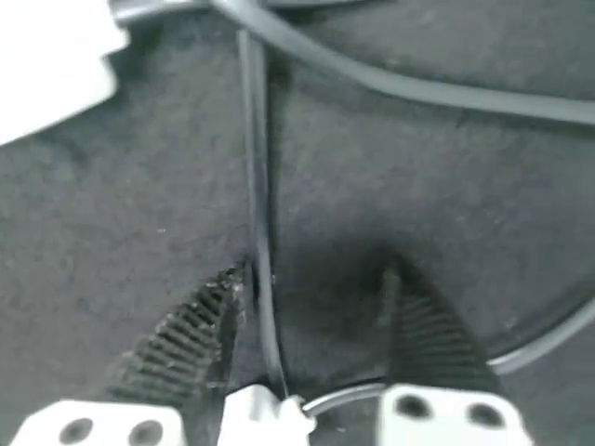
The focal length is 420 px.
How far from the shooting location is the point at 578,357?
0.12 metres

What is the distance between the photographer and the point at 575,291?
4.51 inches

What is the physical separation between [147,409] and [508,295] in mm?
94

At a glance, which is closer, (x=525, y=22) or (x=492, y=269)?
(x=525, y=22)

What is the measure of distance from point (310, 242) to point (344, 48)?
4.6cm

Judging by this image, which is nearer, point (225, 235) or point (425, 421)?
point (425, 421)

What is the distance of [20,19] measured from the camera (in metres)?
0.09

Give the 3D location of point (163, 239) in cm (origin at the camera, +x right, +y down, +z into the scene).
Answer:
(-3.3, 0.6, 10.8)

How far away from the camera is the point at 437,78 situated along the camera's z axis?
90 mm

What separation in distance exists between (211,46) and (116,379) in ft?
0.23

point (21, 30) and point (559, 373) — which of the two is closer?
point (21, 30)

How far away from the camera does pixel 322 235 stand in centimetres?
10.7

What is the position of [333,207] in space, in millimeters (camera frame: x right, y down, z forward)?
(10, -2, 103)

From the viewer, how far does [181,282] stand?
0.373ft

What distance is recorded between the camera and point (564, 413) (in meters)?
0.13

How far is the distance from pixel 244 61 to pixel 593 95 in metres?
0.08

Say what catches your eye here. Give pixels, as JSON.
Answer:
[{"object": "black cable", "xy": [258, 187]}]

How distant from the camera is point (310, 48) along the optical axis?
8.8 cm
